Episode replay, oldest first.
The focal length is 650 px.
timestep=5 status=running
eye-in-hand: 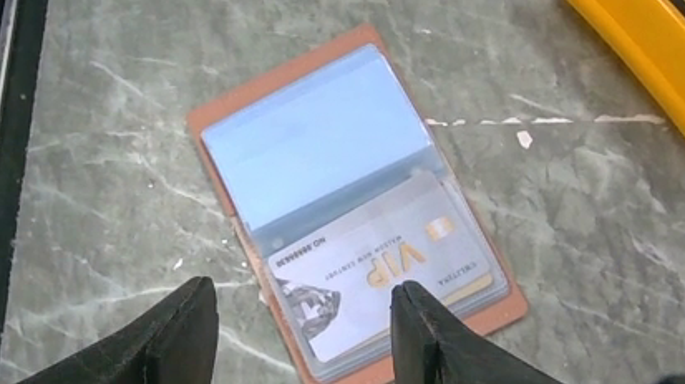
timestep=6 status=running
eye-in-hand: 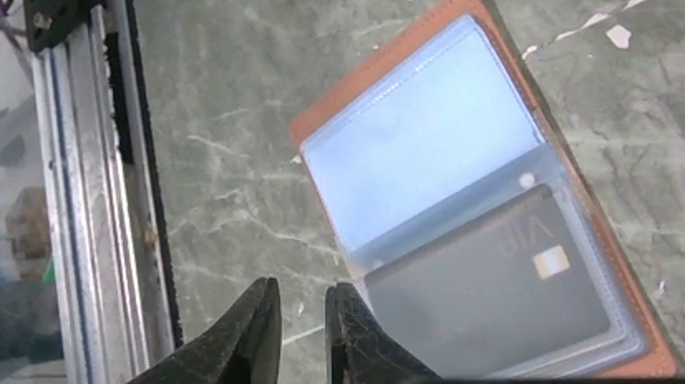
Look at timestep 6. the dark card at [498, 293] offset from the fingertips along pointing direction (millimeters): 44
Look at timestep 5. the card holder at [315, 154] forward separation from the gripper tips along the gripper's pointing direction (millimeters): 135
